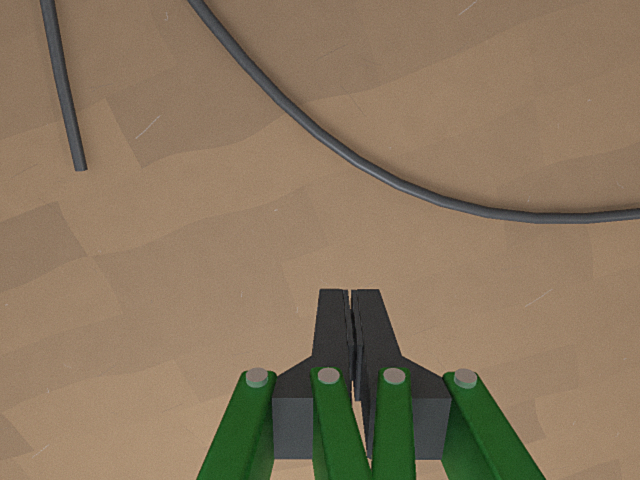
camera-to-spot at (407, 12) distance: 26 cm.
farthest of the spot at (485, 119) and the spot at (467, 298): The spot at (467, 298).
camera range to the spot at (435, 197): 29 cm.
